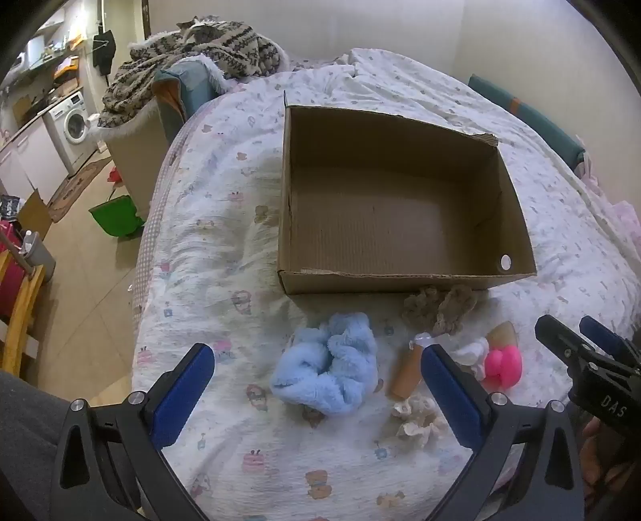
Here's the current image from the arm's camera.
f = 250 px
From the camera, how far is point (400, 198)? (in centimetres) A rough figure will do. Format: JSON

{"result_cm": 31}

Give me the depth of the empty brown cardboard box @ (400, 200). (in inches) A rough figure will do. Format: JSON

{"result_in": 12}

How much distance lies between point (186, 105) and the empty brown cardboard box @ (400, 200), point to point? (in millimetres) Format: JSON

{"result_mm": 471}

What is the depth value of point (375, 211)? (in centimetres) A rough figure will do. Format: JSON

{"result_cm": 31}

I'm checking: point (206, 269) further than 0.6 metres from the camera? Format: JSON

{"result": false}

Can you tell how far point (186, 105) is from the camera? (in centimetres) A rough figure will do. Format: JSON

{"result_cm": 38}

